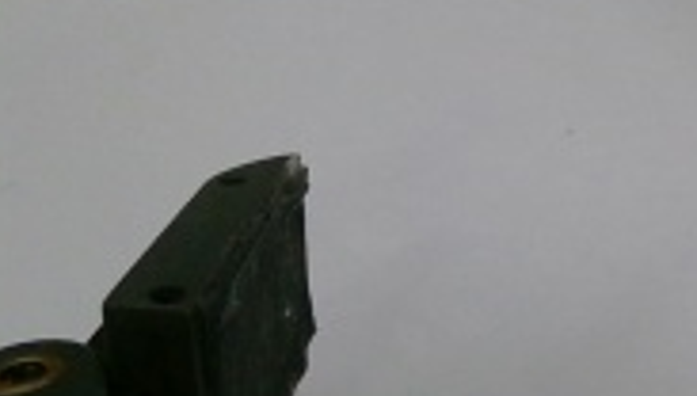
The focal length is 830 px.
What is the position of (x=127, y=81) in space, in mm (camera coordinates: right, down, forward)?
(-57, -31, 233)

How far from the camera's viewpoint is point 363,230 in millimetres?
194

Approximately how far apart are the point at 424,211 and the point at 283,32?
7.9cm

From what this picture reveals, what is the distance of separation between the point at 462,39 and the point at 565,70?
1.25 inches

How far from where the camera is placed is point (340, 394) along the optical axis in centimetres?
16.6

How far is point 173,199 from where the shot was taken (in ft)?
0.667

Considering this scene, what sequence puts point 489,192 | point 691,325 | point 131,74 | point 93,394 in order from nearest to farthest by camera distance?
1. point 93,394
2. point 691,325
3. point 489,192
4. point 131,74

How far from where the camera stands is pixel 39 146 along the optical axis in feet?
0.710

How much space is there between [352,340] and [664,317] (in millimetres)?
68

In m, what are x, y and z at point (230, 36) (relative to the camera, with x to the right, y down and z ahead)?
(-0.032, -0.046, 0.244)

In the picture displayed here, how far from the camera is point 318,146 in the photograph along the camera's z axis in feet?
0.701

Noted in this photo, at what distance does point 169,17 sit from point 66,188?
0.068 m

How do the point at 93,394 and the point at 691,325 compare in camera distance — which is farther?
the point at 691,325

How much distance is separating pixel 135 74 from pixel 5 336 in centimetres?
8.3

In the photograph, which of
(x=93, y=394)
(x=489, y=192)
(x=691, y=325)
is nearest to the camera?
(x=93, y=394)

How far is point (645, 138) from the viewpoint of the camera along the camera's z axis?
0.212m

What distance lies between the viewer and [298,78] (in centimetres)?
23.2

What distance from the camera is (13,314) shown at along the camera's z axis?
183 mm

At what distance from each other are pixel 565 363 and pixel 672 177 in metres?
0.065

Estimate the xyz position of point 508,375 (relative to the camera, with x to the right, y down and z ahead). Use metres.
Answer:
(0.033, 0.036, 0.167)

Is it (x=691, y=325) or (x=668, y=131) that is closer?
(x=691, y=325)

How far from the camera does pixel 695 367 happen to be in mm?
165

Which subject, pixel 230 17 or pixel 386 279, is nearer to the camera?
pixel 386 279
